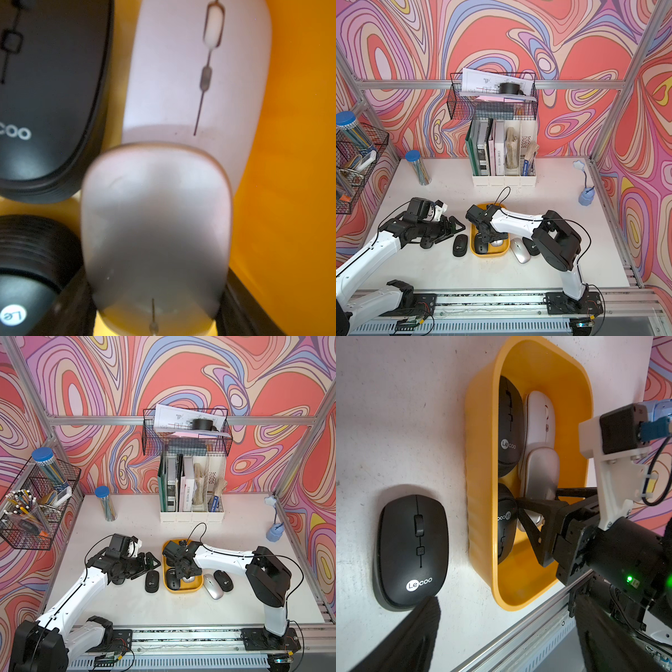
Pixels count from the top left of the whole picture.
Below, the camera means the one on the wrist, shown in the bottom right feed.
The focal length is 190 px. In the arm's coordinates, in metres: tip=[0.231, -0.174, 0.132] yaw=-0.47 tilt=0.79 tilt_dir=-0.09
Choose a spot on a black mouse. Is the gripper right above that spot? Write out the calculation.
Black mouse: at (412, 548)
Where the gripper would land: (431, 547)
Offset right in the picture ≈ -0.014 m
Offset up in the picture ≈ 0.004 m
Picture right, in the arm's axes = (cos(yaw), sin(yaw)) = (cos(-0.47), sin(-0.47)) = (0.892, -0.453)
Picture up, in the arm's axes = (-sin(yaw), cos(yaw)) = (0.453, 0.892)
Move = offset right × picture right + offset up × picture up = -0.014 × (0.892, -0.453) + 0.004 × (0.453, 0.892) = (-0.011, 0.010) m
Goal = tip + move = (0.231, -0.174) + (-0.011, 0.010) = (0.220, -0.164) m
Distance to move = √((-0.011)² + 0.010²) = 0.015 m
Lined up (within 0.02 m)? 0.015 < 0.02, so yes
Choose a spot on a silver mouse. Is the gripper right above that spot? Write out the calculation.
Silver mouse: at (542, 472)
Where the gripper would land: (431, 547)
Offset right in the picture ≈ 0.144 m
Offset up in the picture ≈ 0.054 m
Picture right, in the arm's axes = (cos(yaw), sin(yaw)) = (cos(-0.47), sin(-0.47)) = (0.892, -0.453)
Picture up, in the arm's axes = (-sin(yaw), cos(yaw)) = (0.453, 0.892)
Move = offset right × picture right + offset up × picture up = 0.144 × (0.892, -0.453) + 0.054 × (0.453, 0.892) = (0.153, -0.017) m
Goal = tip + move = (0.231, -0.174) + (0.153, -0.017) = (0.384, -0.191) m
Distance to move = √(0.153² + (-0.017)²) = 0.154 m
Lined up (within 0.02 m)? 0.154 ≥ 0.02, so no
